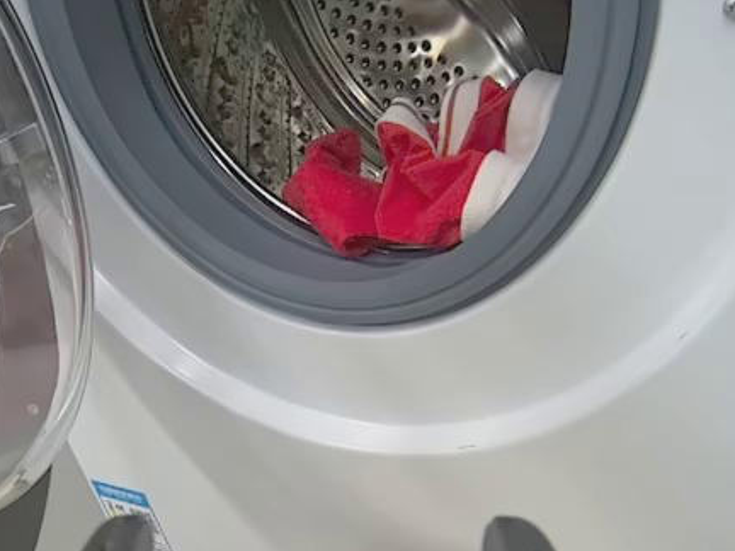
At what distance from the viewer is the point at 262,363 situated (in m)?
0.528

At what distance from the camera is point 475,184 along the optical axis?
0.470m

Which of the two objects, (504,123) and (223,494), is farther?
(223,494)

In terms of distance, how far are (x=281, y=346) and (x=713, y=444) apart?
9.78 inches

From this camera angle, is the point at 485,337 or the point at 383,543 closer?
the point at 485,337

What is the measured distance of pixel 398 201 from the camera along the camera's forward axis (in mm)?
501

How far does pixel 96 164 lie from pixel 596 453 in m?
0.329

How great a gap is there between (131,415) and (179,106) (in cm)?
22.6

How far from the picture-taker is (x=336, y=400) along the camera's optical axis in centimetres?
51.5

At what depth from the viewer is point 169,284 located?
0.531 m

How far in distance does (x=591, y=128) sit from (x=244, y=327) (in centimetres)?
24.6

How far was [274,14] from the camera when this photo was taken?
0.752 meters

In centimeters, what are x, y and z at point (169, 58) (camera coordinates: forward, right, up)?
(53.9, -12.5, 13.4)

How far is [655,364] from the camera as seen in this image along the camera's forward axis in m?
0.388

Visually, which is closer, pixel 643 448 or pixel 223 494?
pixel 643 448

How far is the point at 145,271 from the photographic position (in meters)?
0.535

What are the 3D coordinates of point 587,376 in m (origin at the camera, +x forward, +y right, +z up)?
(0.424, 0.108, -0.051)

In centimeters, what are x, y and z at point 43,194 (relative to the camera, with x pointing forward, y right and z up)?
(34.7, -13.5, 3.4)

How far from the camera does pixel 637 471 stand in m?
0.419

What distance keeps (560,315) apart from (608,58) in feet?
0.408

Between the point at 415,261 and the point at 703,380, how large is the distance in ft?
0.509
